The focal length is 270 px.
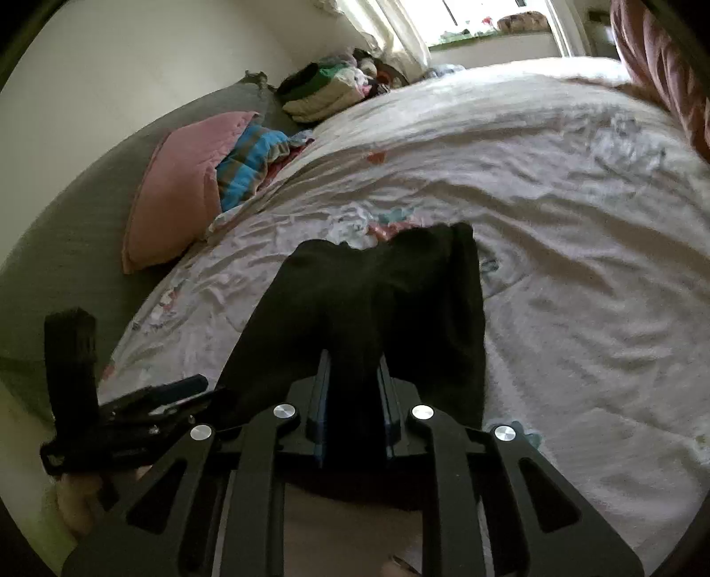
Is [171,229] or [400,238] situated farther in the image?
[171,229]

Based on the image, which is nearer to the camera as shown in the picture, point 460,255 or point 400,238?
point 460,255

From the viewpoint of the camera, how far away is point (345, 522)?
125 mm

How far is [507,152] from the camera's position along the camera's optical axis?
1.001 ft

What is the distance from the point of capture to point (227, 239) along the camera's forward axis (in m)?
0.624

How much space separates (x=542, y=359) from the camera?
0.143 metres

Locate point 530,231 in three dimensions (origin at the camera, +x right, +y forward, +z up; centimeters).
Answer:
(16.2, 20.6, 5.5)

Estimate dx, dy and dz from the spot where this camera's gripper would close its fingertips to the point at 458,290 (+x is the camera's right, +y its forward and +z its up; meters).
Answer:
(0.071, 0.046, 0.038)

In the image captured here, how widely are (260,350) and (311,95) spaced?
176.1 cm

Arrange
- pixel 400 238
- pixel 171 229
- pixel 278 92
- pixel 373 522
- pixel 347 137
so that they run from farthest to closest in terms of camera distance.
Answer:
pixel 278 92 → pixel 347 137 → pixel 171 229 → pixel 400 238 → pixel 373 522

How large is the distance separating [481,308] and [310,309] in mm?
124

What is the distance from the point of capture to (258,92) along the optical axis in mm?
1318

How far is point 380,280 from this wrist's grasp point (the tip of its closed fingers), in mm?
67

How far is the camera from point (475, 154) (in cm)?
33.8

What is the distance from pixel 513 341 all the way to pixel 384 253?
124 millimetres

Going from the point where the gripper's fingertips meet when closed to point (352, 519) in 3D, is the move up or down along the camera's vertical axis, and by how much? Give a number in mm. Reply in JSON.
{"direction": "down", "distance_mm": 105}

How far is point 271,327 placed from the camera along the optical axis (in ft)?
0.688

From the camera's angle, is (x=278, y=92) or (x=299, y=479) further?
(x=278, y=92)

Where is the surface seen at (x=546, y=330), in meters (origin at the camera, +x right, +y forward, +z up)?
(0.134, 0.153, -0.027)

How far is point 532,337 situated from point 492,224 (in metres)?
0.130

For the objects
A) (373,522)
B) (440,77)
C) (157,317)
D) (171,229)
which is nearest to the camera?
(373,522)

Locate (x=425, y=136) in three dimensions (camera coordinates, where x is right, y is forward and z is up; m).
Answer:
(0.137, 0.440, 0.292)

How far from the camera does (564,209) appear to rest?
0.196 meters

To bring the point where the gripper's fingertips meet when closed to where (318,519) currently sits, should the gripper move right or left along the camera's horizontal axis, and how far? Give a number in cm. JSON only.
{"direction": "left", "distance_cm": 2.4}

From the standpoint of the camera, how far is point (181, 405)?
0.461ft

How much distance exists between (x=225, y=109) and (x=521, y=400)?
5.495 ft

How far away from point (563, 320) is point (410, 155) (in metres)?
0.382
